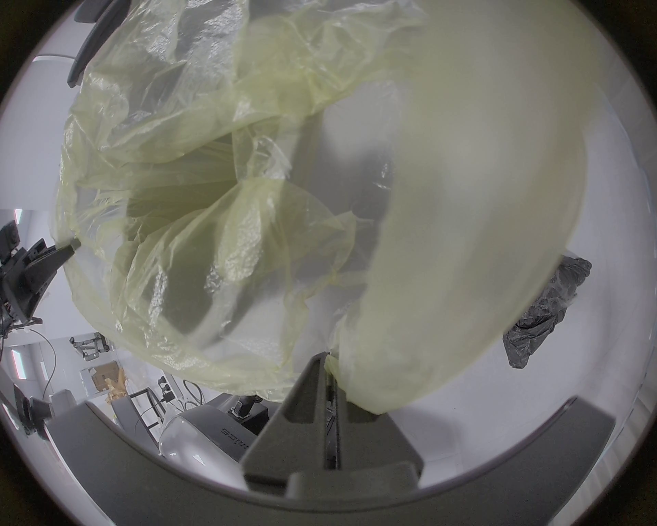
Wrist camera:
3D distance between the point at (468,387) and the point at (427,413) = 88mm.
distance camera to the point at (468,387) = 211mm.
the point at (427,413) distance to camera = 234mm.
